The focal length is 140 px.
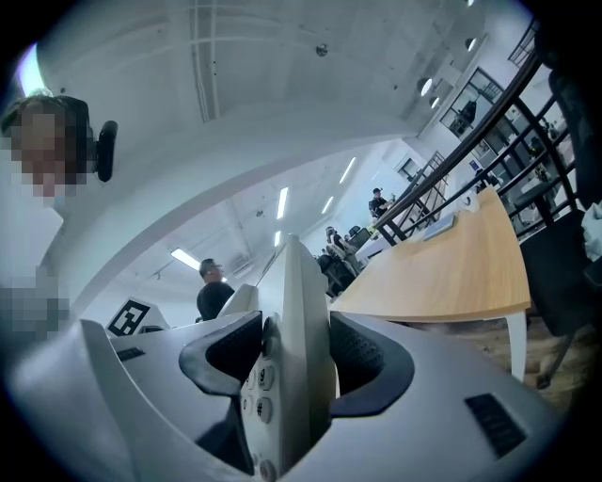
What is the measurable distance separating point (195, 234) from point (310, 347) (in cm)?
384.1

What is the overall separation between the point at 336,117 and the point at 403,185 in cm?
357.2

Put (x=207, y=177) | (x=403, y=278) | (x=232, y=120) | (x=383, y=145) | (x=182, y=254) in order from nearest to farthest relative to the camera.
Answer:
(x=403, y=278) → (x=207, y=177) → (x=232, y=120) → (x=182, y=254) → (x=383, y=145)

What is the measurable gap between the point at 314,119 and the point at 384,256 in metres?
2.214

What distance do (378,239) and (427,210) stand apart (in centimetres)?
98.4

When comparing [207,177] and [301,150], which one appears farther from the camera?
[301,150]

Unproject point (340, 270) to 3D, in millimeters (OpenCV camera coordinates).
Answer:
(540, 380, 1780)

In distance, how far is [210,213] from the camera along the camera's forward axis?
287.0 centimetres

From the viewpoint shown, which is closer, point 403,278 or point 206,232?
point 403,278

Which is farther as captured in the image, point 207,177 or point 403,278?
point 207,177

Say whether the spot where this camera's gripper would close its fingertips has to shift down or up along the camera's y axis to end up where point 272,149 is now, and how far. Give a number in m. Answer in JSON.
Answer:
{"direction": "up", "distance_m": 1.077}

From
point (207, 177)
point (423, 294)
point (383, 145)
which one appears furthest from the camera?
point (383, 145)

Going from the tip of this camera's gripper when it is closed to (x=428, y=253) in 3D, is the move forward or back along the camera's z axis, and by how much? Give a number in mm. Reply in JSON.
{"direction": "forward", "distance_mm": 480}

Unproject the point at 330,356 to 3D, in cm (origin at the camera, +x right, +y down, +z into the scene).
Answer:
(2.0, 7.5, 7.7)

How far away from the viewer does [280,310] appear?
9.0 centimetres

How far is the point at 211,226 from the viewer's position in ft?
10.381

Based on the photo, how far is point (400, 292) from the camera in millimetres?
572

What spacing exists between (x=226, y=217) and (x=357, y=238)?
3304mm

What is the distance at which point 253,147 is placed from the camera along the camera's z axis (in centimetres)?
134.5

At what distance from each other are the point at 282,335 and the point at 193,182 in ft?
4.926

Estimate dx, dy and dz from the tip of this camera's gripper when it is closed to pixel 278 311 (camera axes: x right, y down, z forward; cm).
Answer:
(-0.7, -0.5, -1.4)

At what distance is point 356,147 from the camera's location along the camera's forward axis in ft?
7.303

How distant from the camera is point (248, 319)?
0.078 metres

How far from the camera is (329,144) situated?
1.733 meters

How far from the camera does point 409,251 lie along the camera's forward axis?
2.649 ft

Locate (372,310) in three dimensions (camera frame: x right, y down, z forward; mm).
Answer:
(377, 357, 648)

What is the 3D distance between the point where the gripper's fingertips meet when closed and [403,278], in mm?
782
